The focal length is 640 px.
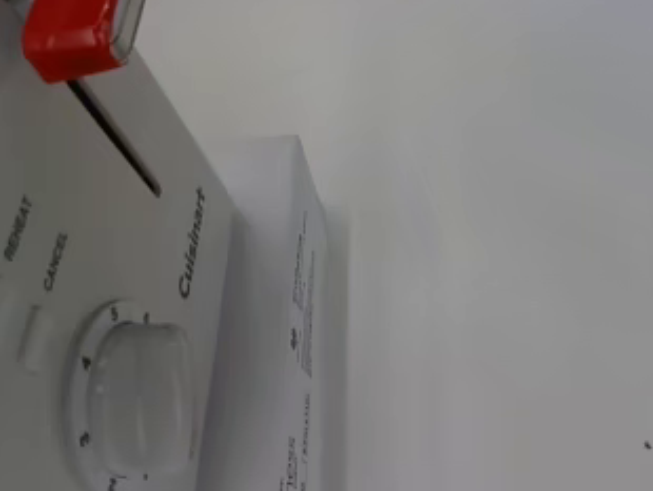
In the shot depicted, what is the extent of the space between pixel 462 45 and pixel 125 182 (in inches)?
10.06

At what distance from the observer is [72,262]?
0.506ft

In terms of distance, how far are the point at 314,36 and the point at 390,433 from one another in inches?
9.88

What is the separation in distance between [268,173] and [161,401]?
0.433 feet

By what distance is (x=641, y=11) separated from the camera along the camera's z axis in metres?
0.362

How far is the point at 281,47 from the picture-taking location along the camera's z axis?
402mm

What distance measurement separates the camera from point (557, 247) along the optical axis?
295mm

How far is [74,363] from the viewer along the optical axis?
0.150 m

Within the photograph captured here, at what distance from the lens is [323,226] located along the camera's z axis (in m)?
0.314

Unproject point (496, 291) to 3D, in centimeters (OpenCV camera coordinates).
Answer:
(7.7, 2.1, 28.9)

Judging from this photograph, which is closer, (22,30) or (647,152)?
(22,30)

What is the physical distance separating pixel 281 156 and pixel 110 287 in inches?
4.95

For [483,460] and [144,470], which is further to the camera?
[483,460]

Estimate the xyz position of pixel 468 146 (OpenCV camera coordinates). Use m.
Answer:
(0.074, -0.052, 0.334)

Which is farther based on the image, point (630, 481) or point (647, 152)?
point (647, 152)

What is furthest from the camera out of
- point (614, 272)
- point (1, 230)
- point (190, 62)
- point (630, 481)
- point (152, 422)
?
point (190, 62)

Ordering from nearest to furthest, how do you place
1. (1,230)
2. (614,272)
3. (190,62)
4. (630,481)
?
1. (1,230)
2. (630,481)
3. (614,272)
4. (190,62)

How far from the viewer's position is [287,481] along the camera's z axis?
0.221 metres

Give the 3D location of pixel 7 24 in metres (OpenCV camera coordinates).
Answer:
(-0.069, -0.048, 0.139)

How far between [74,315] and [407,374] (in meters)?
0.161

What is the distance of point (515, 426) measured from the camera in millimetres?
257

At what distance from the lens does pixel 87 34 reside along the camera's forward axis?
0.133 metres

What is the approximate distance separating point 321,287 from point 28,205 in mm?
167
